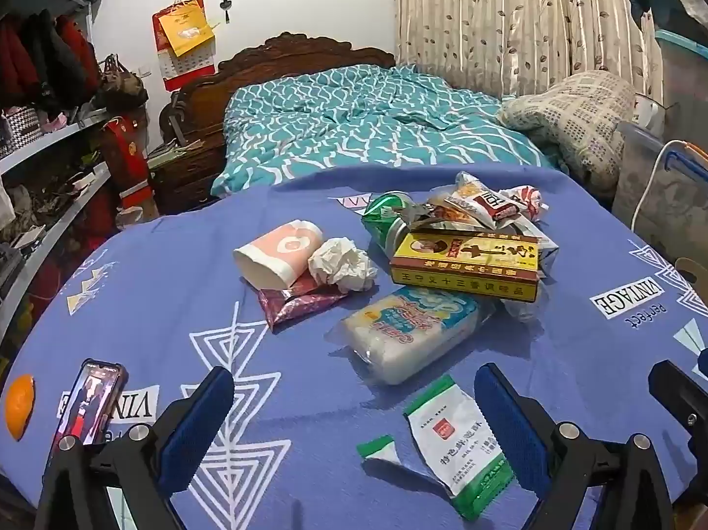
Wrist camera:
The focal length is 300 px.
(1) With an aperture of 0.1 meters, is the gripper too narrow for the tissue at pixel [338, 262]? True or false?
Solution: False
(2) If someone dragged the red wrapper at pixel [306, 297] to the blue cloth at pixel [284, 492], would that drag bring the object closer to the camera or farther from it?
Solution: Closer
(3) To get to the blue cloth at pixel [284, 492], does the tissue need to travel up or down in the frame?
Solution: Down
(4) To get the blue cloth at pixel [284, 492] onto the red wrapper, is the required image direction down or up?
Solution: Up
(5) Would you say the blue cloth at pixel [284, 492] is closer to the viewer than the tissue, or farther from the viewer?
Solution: Closer
